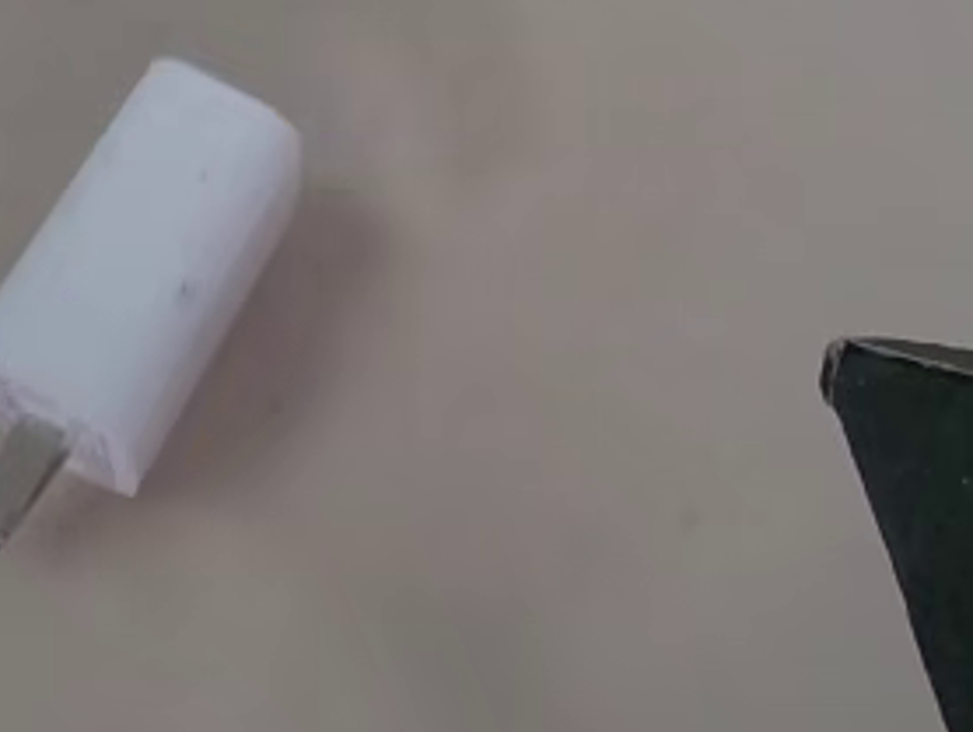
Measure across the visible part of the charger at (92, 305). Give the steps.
Actual span ≈ 2.6 cm
Edge pixels: (20, 263), (201, 369)
Span in the image = √((201 − 20)² + (369 − 263)²) = 210 px
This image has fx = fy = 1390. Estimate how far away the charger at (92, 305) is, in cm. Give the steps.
Distance = focal length × actual span ÷ span in the image = 1390 × 2.6 ÷ 210 = 17.2 cm
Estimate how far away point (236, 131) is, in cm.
18.0
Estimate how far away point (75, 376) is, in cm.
16.6
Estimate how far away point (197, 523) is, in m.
0.182
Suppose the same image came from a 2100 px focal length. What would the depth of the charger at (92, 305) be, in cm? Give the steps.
Distance = focal length × actual span ÷ span in the image = 2100 × 2.6 ÷ 210 = 26.0 cm
